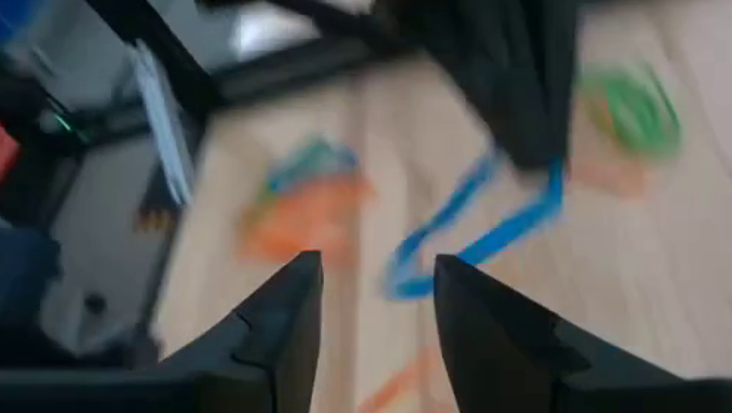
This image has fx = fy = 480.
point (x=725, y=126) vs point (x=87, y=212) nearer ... point (x=725, y=126)
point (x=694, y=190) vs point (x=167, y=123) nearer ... point (x=694, y=190)
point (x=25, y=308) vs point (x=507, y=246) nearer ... point (x=507, y=246)
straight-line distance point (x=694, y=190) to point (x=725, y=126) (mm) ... 52
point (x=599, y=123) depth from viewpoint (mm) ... 343
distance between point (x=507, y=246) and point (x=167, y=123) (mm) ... 334
